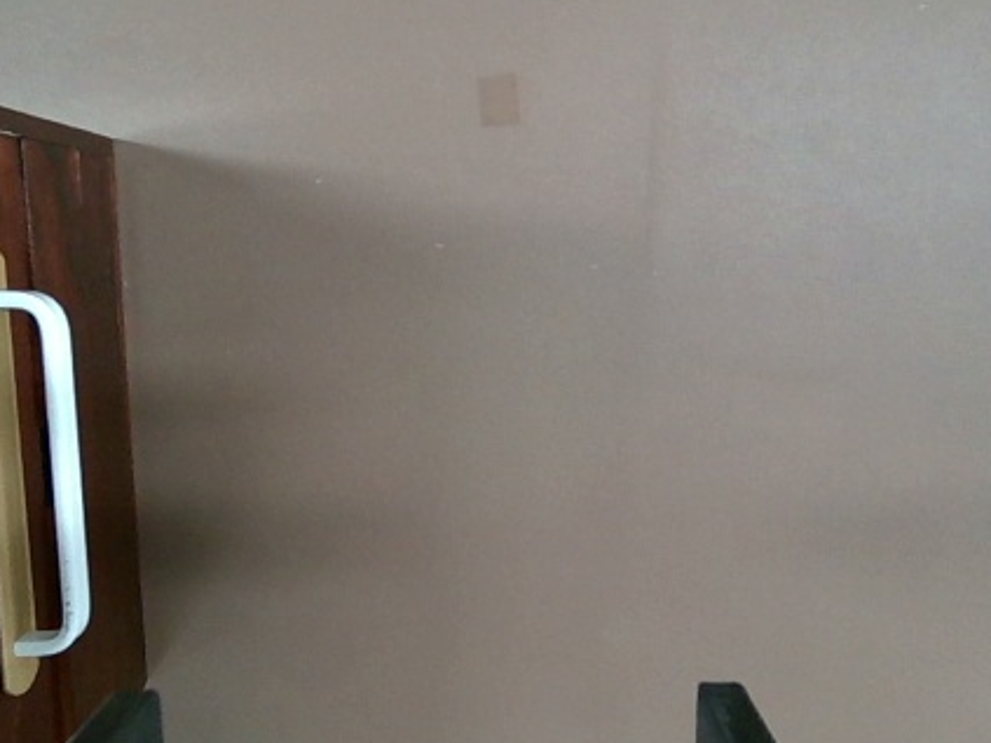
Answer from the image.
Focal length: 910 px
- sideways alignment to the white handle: 196 millimetres left
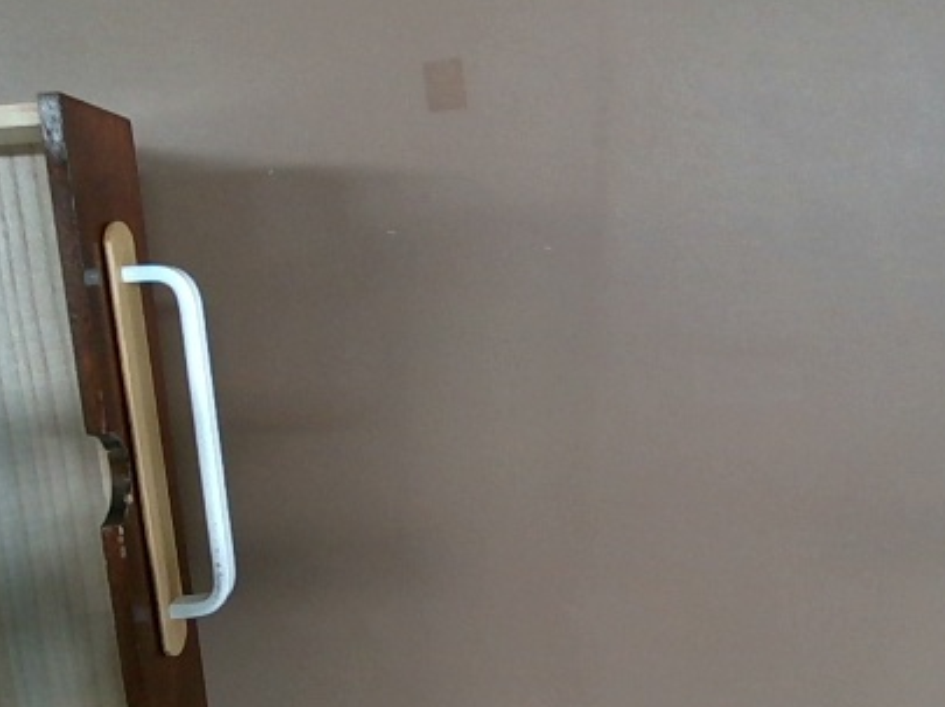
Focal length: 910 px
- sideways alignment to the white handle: 133 millimetres left
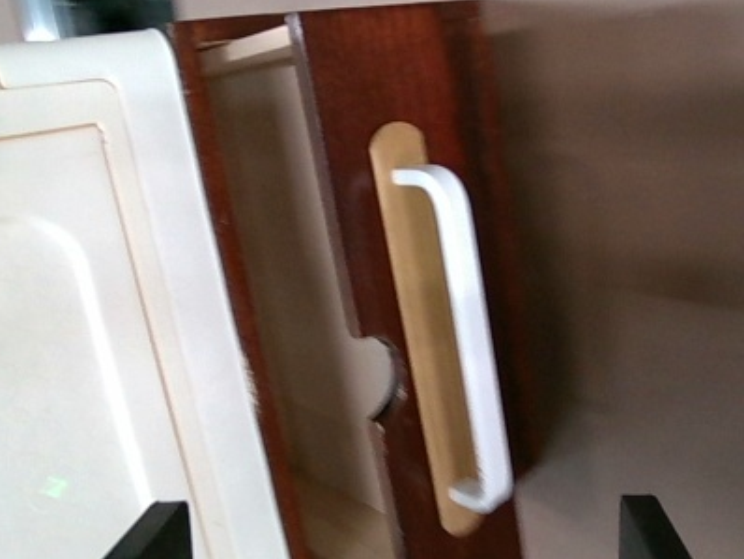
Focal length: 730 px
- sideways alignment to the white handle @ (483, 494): 27 millimetres right
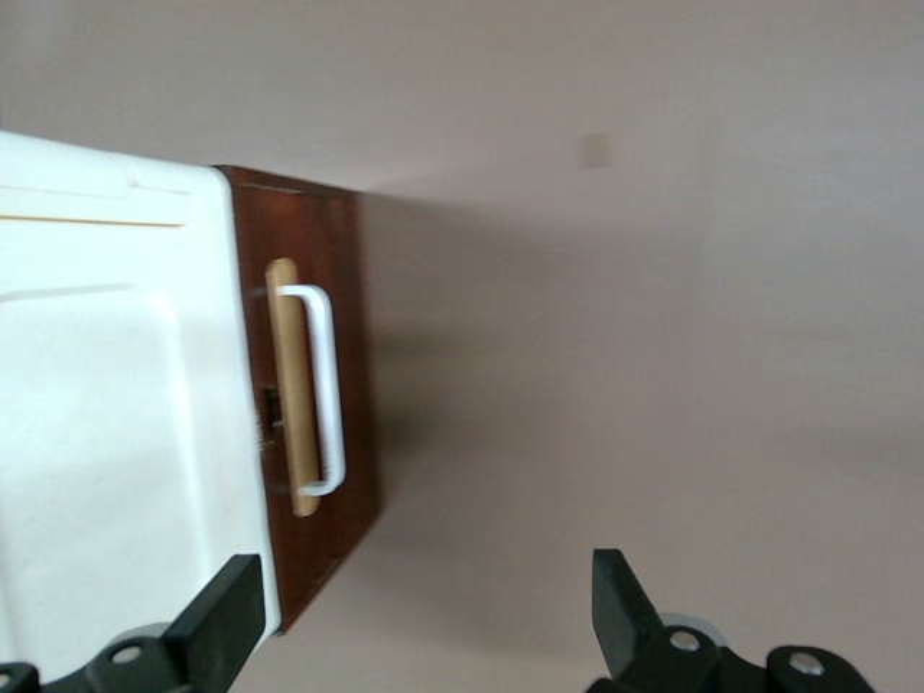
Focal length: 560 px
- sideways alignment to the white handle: 100 millimetres left
